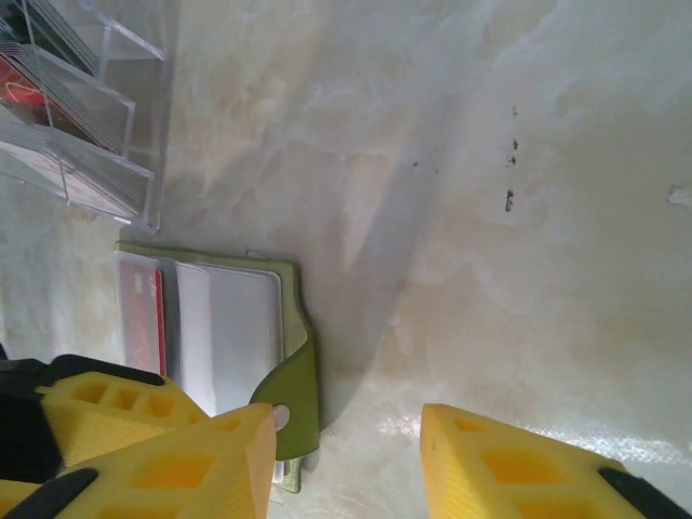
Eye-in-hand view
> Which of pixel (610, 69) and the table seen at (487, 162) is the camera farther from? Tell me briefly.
the table seen at (487, 162)
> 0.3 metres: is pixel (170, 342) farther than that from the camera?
No
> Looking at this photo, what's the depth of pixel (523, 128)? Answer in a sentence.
Its depth is about 0.121 metres.
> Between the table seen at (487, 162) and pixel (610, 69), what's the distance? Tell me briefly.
Somewhere around 0.038 metres.
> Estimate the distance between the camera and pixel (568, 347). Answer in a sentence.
I'd say 0.121 metres.
